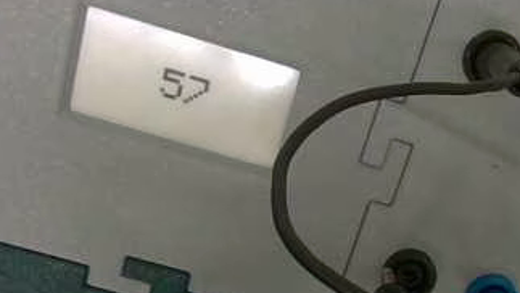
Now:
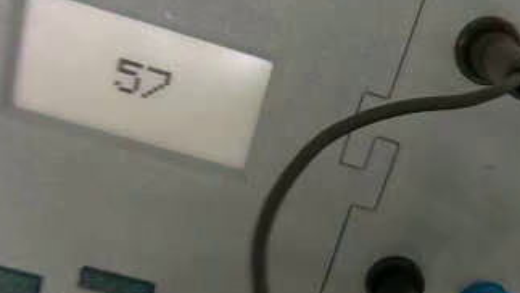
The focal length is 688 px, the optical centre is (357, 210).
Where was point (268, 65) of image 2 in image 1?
[296, 73]
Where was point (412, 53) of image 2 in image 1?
[425, 63]
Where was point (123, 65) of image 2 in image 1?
[167, 73]
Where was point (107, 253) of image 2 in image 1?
[147, 244]
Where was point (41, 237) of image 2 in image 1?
[89, 229]
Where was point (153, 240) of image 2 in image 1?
[190, 233]
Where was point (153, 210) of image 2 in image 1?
[191, 205]
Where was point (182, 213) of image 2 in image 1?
[217, 208]
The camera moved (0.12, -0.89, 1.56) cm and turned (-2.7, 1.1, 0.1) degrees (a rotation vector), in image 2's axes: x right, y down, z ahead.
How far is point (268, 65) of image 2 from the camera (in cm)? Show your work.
Match in image 1: (296, 73)
Lens distortion: small
Corrected for the turn = (296, 73) rotated by (2.7, -1.1, -0.1) degrees = (282, 39)
Disparity in y = 39 - 65 = -26 px
Pixels from centre = 39 - 210 = -171 px
Depth = (focal length · move down - pixels from centre · move ahead) / disparity = (688 · (-0.89) - (-171) · 1.56) / (-26) = (-612.32 - (-266.76)) / (-26) = -345.56 / (-26) = 13.3 cm
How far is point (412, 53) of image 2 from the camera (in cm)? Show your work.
Match in image 1: (425, 63)
Lens distortion: small
Corrected for the turn = (425, 63) rotated by (2.7, -1.1, -0.1) degrees = (412, 29)
Disparity in y = 29 - 53 = -24 px
Pixels from centre = 29 - 210 = -181 px
Depth = (focal length · move down - pixels from centre · move ahead) / disparity = (688 · (-0.89) - (-181) · 1.56) / (-24) = (-612.32 - (-282.36)) / (-24) = -329.96 / (-24) = 13.7 cm
